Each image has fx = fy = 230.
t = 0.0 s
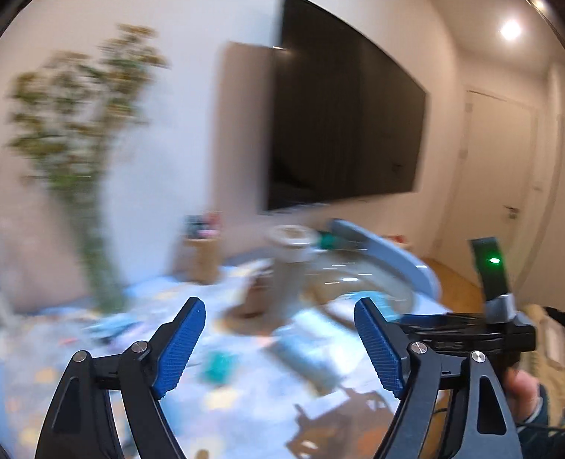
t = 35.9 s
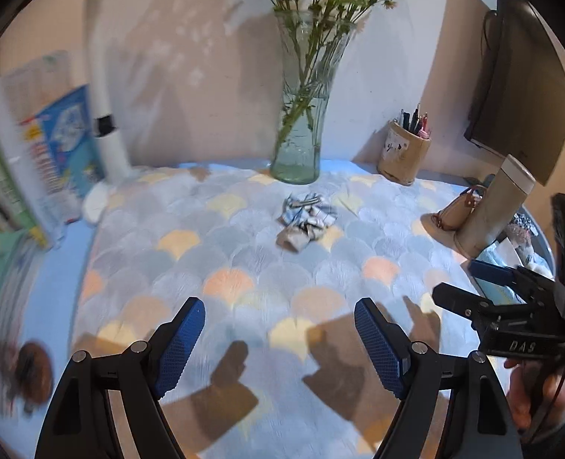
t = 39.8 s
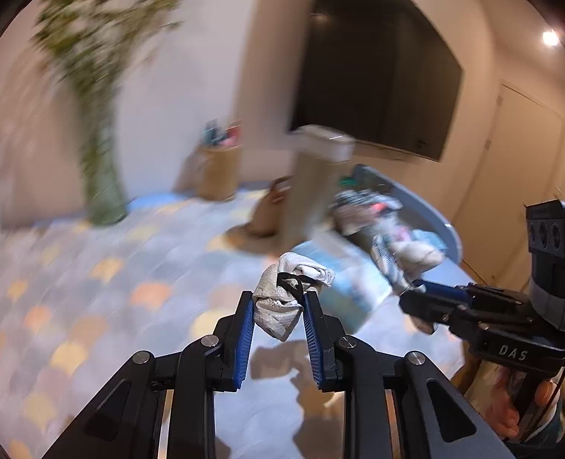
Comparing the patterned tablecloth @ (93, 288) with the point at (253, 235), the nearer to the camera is the patterned tablecloth @ (93, 288).
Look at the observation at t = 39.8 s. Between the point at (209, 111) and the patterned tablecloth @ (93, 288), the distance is 38.7 cm.
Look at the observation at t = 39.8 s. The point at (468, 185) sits 181.5 cm from the camera.
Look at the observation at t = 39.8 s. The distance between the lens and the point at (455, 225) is 204.9 cm.
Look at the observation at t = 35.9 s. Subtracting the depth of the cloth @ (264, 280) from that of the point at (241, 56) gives 3.9 cm.
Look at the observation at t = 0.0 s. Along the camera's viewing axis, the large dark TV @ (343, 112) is 54.9 cm out.
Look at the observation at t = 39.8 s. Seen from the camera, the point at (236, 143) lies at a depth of 42.2 cm.
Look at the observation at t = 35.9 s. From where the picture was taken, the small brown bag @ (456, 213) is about 32.1 cm away.
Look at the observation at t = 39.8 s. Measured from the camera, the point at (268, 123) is 50.3 cm away.
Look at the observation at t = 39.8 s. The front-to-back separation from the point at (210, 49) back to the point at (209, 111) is 8.2 cm.
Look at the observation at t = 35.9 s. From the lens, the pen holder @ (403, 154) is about 39.0 cm away.
